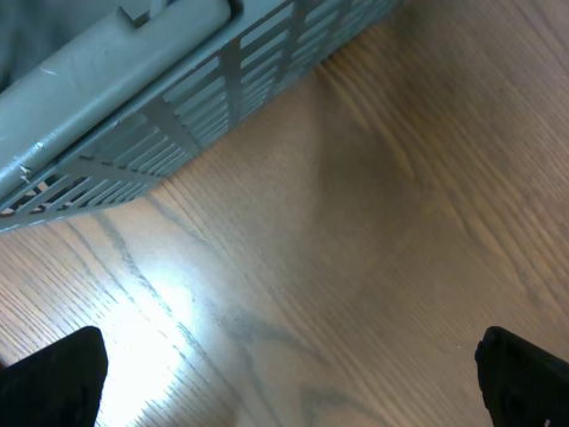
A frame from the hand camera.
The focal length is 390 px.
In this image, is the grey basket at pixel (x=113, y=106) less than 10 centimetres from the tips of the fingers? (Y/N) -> Y
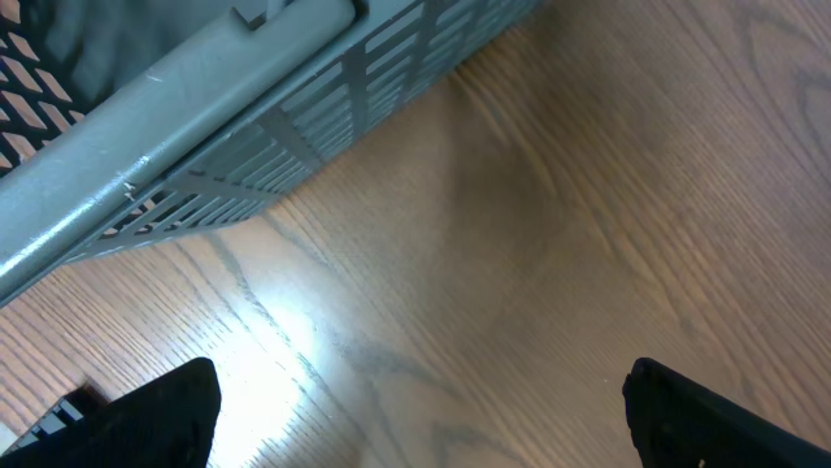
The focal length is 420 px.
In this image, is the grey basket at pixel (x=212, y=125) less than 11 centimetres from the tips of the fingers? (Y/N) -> Y
